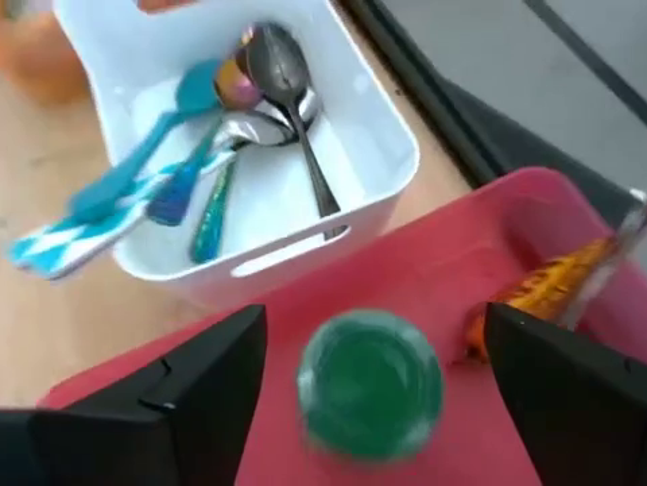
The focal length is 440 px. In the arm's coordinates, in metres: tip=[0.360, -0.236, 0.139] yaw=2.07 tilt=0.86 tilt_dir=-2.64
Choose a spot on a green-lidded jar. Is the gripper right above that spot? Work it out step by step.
Green-lidded jar: at (370, 378)
Spot straight below the gripper: (367, 346)
Offset right in the picture ≈ 0.001 m
Offset up in the picture ≈ -0.009 m
Picture right, in the arm's axes = (cos(yaw), sin(yaw)) = (cos(2.07), sin(2.07)) = (-0.479, 0.878)
Picture up, in the arm's axes = (-sin(yaw), cos(yaw)) = (-0.878, -0.479)
Move = offset right * picture right + offset up * picture up = 0.001 * (-0.479, 0.878) + (-0.009) * (-0.878, -0.479) = (0.007, 0.005) m
Goal = tip + move = (0.360, -0.236) + (0.007, 0.005) = (0.367, -0.231) m
Length of the move = sqrt(0.007^2 + 0.005^2) = 0.009 m
Lined up (within 0.02 m)? 0.009 < 0.02, so yes
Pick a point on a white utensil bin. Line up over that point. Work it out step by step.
White utensil bin: at (370, 135)
Spot straight below the gripper: (367, 346)
Offset right in the picture ≈ 0.009 m
Offset up in the picture ≈ 0.132 m
Picture right, in the arm's axes = (cos(yaw), sin(yaw)) = (cos(2.07), sin(2.07)) = (-0.479, 0.878)
Picture up, in the arm's axes = (-sin(yaw), cos(yaw)) = (-0.878, -0.479)
Move = offset right * picture right + offset up * picture up = 0.009 * (-0.479, 0.878) + 0.132 * (-0.878, -0.479) = (-0.120, -0.055) m
Goal = tip + move = (0.360, -0.236) + (-0.120, -0.055) = (0.240, -0.291) m
Length of the move = sqrt((-0.120)^2 + (-0.055)^2) = 0.132 m
Lined up before the move (within 0.02 m)? 0.132 >= 0.02, so no
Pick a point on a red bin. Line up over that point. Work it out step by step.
Red bin: at (546, 231)
Spot straight below the gripper: (367, 346)
Offset right in the picture ≈ 0.099 m
Offset up in the picture ≈ 0.078 m
Picture right, in the arm's axes = (cos(yaw), sin(yaw)) = (cos(2.07), sin(2.07)) = (-0.479, 0.878)
Picture up, in the arm's axes = (-sin(yaw), cos(yaw)) = (-0.878, -0.479)
Move = offset right * picture right + offset up * picture up = 0.099 * (-0.479, 0.878) + 0.078 * (-0.878, -0.479) = (-0.116, 0.050) m
Goal = tip + move = (0.360, -0.236) + (-0.116, 0.050) = (0.244, -0.186) m
Length of the move = sqrt((-0.116)^2 + 0.050^2) = 0.126 m
Lined up before the move (within 0.02 m)? 0.126 >= 0.02, so no
